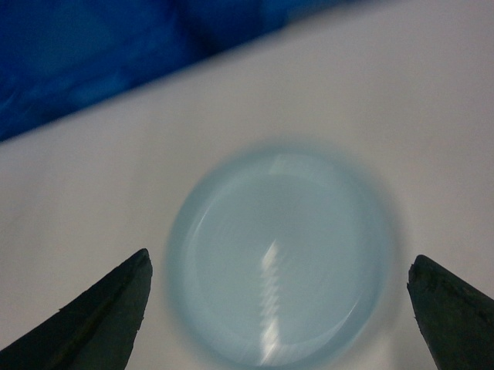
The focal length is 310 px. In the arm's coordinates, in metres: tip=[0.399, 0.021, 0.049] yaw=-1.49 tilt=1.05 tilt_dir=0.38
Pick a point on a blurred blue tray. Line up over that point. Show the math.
Blurred blue tray: pixel (100, 50)
Spot straight below the gripper: (356, 303)
Error right in the image ≈ -0.285 m
Error up in the image ≈ 0.326 m
Image right, in the arm's axes = (cos(yaw), sin(yaw)) = (cos(-1.49), sin(-1.49)) = (0.081, -0.997)
Image up, in the arm's axes = (-sin(yaw), cos(yaw)) = (0.997, 0.081)
Move = error right * image right + error up * image up = -0.285 * (0.081, -0.997) + 0.326 * (0.997, 0.081) = (0.302, 0.311) m
Target = tip + move = (0.399, 0.021) + (0.302, 0.311) = (0.701, 0.332) m
Length of the move = sqrt(0.302^2 + 0.311^2) = 0.434 m
Already lined up (within 0.02 m)? 0.434 >= 0.02, so no
